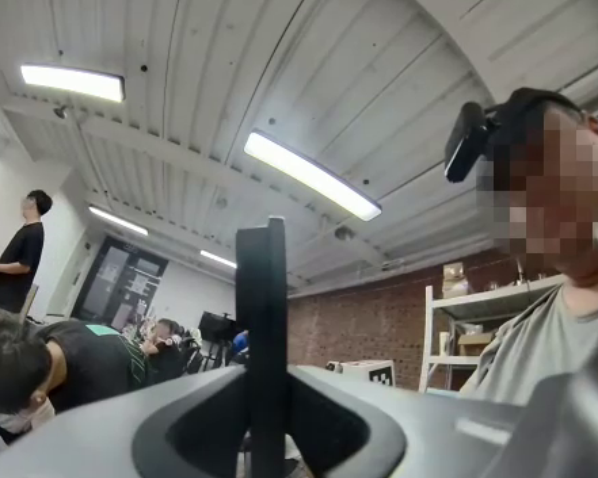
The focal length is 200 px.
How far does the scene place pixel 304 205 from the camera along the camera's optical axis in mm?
2483

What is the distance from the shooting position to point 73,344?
0.297m

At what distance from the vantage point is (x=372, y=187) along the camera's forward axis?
205.6cm

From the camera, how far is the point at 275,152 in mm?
1421

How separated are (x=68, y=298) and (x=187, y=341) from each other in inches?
138.84

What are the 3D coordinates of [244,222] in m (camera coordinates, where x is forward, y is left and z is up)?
(3.012, 0.803, 0.256)

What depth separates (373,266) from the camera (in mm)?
3021

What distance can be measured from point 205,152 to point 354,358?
124.00 inches

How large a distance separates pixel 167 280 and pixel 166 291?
0.821 feet

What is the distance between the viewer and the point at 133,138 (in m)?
1.638

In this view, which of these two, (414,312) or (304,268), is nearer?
(414,312)

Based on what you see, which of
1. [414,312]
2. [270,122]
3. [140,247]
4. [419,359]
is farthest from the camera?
[140,247]

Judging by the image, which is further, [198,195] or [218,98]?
[198,195]

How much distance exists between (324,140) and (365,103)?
44.4cm

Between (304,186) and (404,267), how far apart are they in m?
1.593

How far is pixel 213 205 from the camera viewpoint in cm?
273.8

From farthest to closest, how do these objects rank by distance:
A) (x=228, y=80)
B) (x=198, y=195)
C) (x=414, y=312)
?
(x=198, y=195) → (x=414, y=312) → (x=228, y=80)

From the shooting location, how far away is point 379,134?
1581 mm

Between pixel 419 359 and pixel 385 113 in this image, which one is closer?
pixel 385 113

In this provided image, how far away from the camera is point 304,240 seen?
3163mm

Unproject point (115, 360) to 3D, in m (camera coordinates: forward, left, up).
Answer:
(0.383, 0.526, -0.351)

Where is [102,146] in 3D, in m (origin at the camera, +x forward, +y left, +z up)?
(1.846, 2.446, 1.328)

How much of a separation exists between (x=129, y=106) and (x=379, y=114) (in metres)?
2.221
